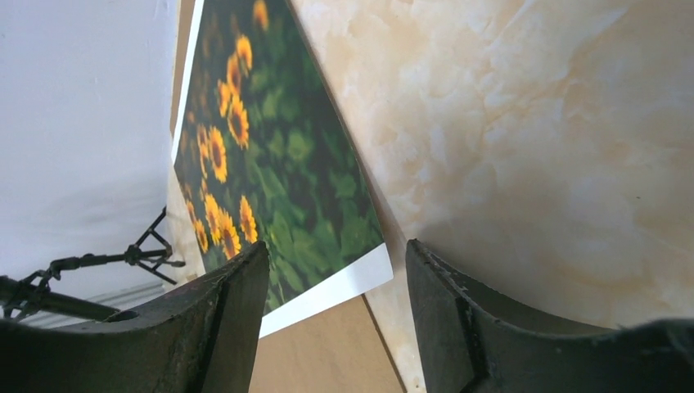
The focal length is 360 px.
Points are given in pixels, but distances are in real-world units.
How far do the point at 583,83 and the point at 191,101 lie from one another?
1.321ft

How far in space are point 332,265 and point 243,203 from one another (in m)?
0.141

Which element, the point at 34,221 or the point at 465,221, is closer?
the point at 465,221

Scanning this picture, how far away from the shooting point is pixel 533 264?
4.22 inches

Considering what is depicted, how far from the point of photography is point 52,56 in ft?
1.353

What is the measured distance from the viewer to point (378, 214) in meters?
0.165

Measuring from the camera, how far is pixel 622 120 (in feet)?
0.275

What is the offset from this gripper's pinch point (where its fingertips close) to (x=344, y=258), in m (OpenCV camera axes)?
(0.002, 0.012, 0.045)

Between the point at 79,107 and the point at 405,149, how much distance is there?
52.5 centimetres

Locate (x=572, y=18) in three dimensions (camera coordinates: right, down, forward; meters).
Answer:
(0.057, -0.046, 0.089)

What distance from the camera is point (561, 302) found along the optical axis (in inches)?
4.03

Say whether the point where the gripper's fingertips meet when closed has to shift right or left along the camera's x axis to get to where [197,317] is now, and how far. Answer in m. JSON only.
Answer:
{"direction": "left", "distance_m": 0.028}

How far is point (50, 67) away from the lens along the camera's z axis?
420mm

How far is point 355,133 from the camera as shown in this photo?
16.9 cm

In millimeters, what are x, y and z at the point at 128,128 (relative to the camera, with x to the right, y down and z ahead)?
(-338, -109, 540)

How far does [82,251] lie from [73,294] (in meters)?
0.221

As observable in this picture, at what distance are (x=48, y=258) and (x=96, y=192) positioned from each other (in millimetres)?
237

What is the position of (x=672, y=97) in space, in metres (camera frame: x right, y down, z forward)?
(0.071, -0.022, 0.076)

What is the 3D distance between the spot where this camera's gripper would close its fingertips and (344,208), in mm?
39

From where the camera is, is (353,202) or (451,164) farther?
(353,202)

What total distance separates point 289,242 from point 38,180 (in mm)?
543

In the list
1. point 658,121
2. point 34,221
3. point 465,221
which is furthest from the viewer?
point 34,221

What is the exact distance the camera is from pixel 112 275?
0.882 m

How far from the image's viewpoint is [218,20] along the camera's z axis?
11.50 inches

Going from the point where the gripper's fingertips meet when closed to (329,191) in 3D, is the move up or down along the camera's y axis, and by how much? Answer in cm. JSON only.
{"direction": "up", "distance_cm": 2.4}

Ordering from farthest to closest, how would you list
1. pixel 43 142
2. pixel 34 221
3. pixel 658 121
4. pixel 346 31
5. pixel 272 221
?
pixel 34 221
pixel 43 142
pixel 272 221
pixel 346 31
pixel 658 121

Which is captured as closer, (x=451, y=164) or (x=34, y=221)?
(x=451, y=164)
